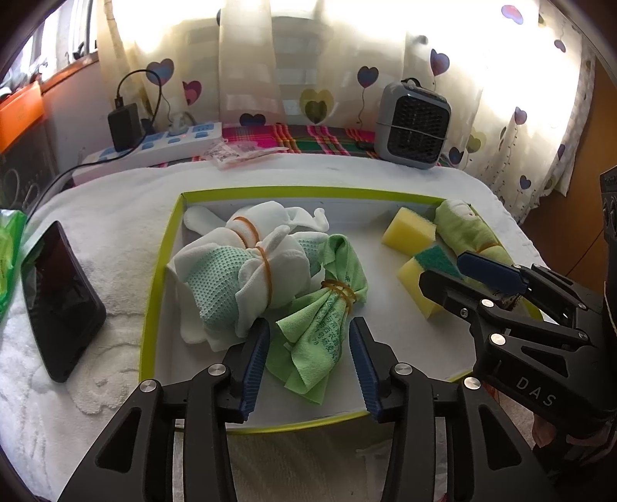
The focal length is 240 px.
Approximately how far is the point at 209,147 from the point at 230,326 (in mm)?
268

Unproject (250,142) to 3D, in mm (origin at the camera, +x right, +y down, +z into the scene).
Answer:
(-82, -172, 302)

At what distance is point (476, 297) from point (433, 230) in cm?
7.9

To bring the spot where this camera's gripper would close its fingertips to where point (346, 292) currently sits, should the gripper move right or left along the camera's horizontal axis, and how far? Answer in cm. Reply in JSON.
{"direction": "right", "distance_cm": 2.2}

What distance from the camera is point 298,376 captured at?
3.93 inches

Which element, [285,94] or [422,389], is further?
[285,94]

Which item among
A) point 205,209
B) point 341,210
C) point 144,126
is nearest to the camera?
point 205,209

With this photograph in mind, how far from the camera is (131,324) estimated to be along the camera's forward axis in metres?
0.121

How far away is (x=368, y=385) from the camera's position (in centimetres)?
7.7

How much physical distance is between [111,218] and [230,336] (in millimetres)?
183

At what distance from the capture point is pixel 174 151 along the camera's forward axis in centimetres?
25.9

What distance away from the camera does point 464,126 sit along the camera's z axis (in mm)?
375

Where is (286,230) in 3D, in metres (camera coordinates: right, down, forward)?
(-0.011, -0.016, 0.119)

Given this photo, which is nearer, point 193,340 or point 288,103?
point 193,340

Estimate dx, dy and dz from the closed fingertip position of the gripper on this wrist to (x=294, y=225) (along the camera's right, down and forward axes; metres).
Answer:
(-0.008, -0.058, 0.019)

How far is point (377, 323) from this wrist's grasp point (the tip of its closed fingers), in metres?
0.045

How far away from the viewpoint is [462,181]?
0.334m

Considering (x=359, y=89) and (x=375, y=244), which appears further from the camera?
(x=359, y=89)

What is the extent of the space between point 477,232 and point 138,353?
10.26 inches

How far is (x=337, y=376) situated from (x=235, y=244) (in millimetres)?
91

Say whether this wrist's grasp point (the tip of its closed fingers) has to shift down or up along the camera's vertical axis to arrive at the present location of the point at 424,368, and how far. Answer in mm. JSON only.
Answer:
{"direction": "down", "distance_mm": 32}

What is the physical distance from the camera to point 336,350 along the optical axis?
0.365 feet

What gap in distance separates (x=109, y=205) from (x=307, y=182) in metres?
0.220

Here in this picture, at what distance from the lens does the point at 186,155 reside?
0.874ft

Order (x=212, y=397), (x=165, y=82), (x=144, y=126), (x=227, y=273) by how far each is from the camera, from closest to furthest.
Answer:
(x=212, y=397)
(x=227, y=273)
(x=165, y=82)
(x=144, y=126)

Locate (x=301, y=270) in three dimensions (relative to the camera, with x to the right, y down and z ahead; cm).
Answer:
(-0.3, 0.4, 11.8)

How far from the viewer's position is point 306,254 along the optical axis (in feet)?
0.408
